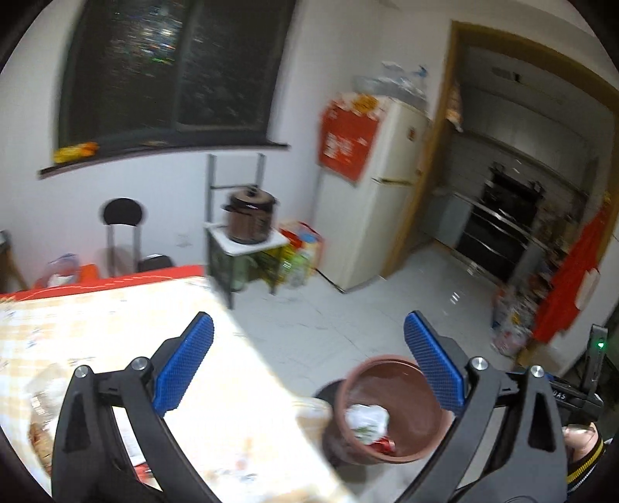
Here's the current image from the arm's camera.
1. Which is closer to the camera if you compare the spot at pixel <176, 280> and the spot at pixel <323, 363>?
the spot at pixel <176, 280>
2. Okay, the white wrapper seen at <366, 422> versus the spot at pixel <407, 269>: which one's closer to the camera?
the white wrapper seen at <366, 422>
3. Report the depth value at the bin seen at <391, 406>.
51.0 cm
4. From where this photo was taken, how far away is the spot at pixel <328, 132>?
149.7 cm
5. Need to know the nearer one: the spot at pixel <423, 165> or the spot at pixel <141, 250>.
the spot at pixel <141, 250>
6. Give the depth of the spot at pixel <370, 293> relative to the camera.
180.2 cm
